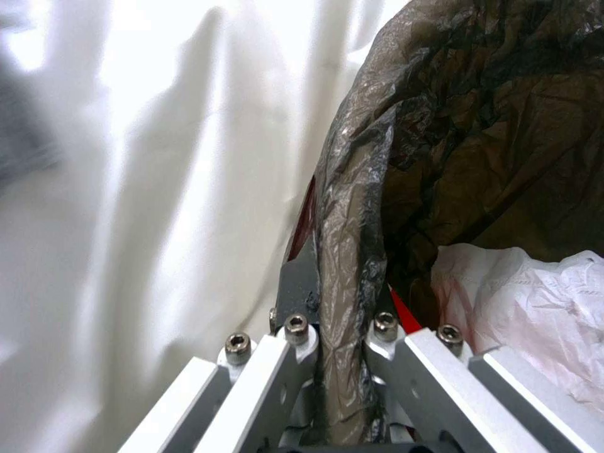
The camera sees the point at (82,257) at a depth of 194mm.
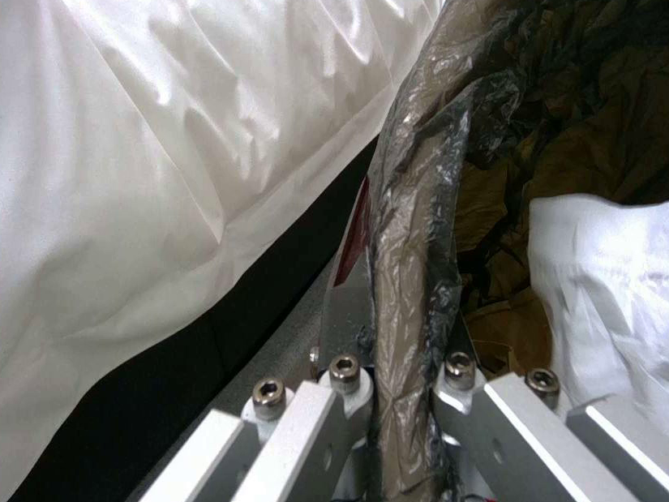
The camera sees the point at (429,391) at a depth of 100mm.
